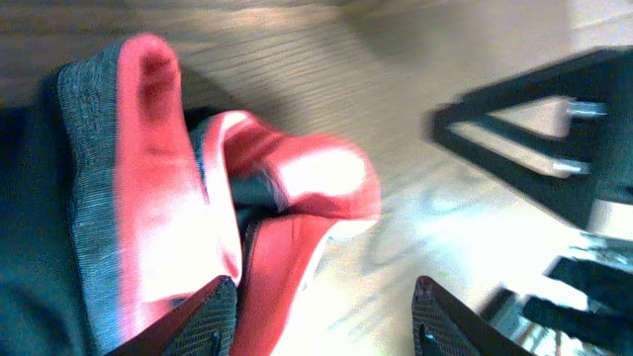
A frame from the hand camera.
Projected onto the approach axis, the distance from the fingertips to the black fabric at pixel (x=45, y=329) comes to 4 cm.
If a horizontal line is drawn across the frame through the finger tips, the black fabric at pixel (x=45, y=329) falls below it.
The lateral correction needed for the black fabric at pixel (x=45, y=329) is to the left.
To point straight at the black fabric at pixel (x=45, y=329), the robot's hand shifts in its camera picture down.
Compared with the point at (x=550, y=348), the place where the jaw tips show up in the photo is higher.
